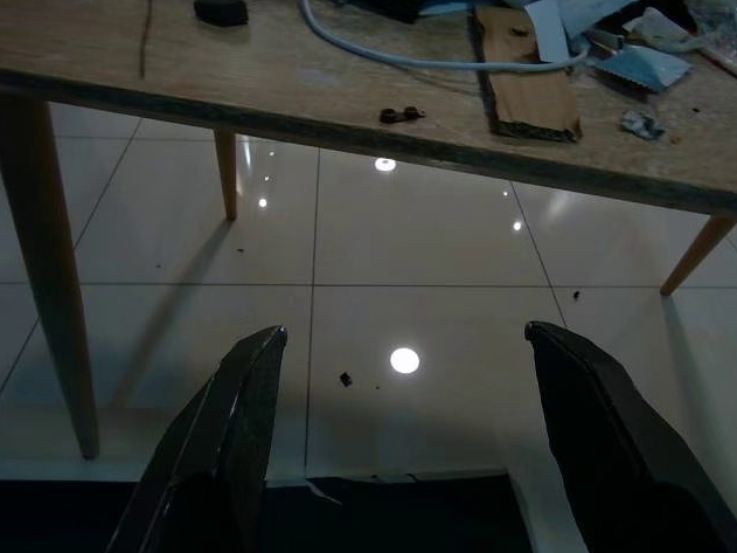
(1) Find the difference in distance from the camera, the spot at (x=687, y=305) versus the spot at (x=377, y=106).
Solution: 0.806 m
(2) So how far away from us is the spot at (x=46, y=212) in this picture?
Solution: 0.445 m
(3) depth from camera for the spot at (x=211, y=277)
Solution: 1.048 m
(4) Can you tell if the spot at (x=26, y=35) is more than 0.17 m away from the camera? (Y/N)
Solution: Y
